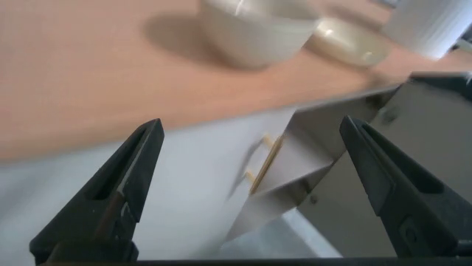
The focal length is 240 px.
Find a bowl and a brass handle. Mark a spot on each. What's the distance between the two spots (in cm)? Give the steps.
Bowl: at (258, 30), depth ≈ 19.7 cm
Brass handle: at (276, 144), depth ≈ 32.5 cm
Difference across the image ≈ 10.5 cm
Depth difference = 32.5 - 19.7 = 12.8 cm
Straight-line distance = sqrt(difference across the image^2 + depth difference^2) = sqrt(10.5^2 + 12.8^2) = 16.6 cm
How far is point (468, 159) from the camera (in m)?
0.49
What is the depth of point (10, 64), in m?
0.18
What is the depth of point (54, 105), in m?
0.16
